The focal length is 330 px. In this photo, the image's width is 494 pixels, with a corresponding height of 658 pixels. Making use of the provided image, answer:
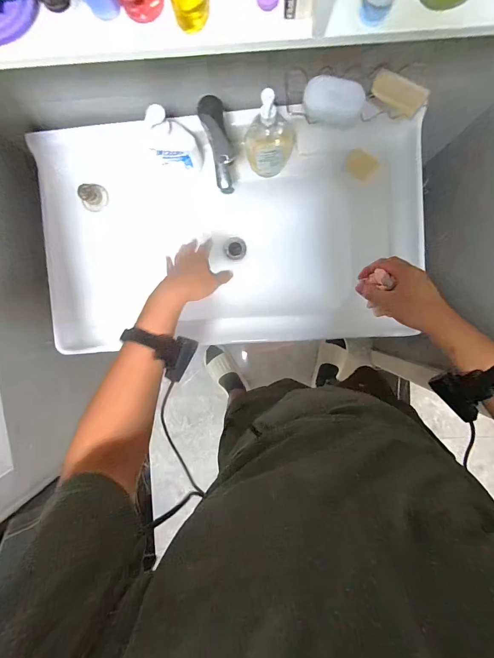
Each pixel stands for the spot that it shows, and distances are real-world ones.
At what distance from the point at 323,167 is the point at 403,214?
0.199 m

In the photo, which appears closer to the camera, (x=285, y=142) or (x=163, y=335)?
(x=163, y=335)

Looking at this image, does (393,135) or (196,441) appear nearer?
(393,135)

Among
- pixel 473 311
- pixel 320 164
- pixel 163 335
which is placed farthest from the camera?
pixel 473 311

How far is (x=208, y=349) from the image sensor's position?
4.843 feet

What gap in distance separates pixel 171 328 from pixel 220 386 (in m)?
1.054

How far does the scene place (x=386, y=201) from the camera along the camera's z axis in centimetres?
69.6

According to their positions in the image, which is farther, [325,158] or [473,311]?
[473,311]

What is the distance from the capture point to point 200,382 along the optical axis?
150.0 cm

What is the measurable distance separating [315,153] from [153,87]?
13.63 inches

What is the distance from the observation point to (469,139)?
0.788m

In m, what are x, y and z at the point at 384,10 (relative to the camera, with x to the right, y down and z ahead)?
(0.146, -0.339, 0.346)

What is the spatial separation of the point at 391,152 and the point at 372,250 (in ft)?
0.643

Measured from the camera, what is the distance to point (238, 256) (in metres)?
0.846

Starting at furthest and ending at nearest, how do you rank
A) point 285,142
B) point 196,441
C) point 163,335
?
1. point 196,441
2. point 285,142
3. point 163,335

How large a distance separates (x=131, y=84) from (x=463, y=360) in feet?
2.366

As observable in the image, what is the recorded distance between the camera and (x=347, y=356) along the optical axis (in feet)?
4.683

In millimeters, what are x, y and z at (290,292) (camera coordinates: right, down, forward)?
(104, -87, 775)

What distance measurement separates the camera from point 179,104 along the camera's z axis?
0.653m

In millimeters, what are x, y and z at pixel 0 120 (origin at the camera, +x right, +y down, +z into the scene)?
(-506, -429, 669)

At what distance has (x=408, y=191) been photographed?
666 mm

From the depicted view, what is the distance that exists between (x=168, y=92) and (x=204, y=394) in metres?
1.160

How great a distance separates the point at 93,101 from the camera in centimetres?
60.5
